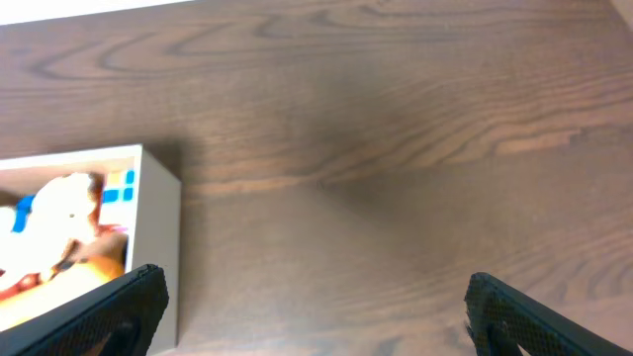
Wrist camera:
container visible: yep
the surface at (337, 327)–the surface at (120, 242) distance: 25.6 centimetres
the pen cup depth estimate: not in view
